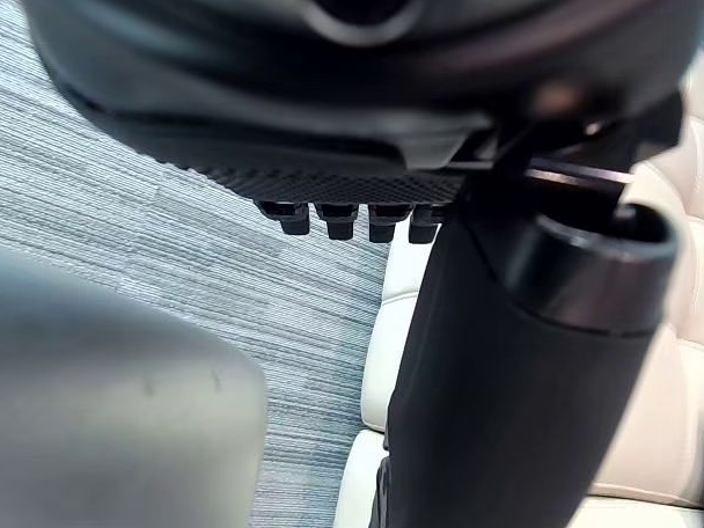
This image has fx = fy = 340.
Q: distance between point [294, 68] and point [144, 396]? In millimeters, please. 193mm.
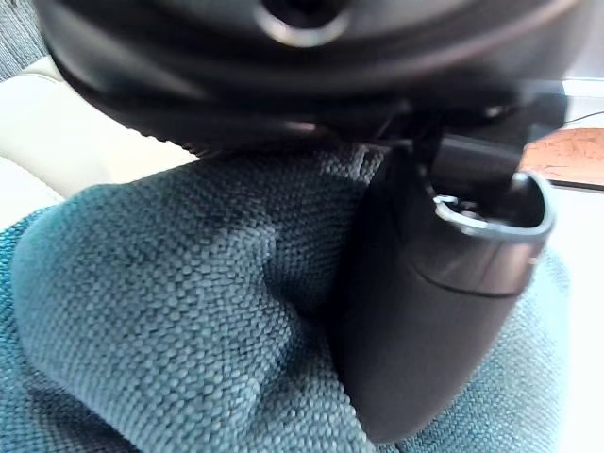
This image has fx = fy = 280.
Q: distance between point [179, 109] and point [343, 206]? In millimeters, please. 36mm.
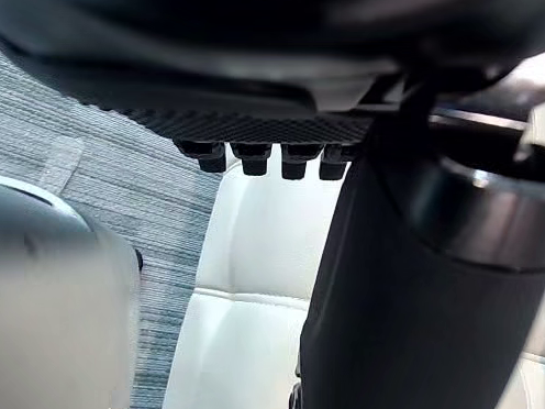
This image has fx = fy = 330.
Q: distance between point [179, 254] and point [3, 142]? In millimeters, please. 318mm.
